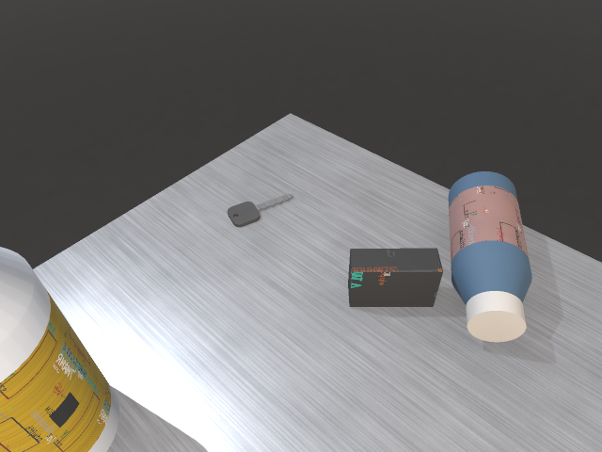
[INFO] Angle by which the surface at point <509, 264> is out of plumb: 63 deg
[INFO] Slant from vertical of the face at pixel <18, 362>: 1 deg
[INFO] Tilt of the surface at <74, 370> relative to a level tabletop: 90 deg
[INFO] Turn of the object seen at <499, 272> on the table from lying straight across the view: 79 deg
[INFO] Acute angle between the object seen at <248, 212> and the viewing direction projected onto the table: 64 deg
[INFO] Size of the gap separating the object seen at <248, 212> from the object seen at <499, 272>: 115 mm
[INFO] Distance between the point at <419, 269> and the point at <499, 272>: 43 mm
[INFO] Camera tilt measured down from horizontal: 45 deg
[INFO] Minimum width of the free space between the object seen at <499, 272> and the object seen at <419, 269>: 9 mm
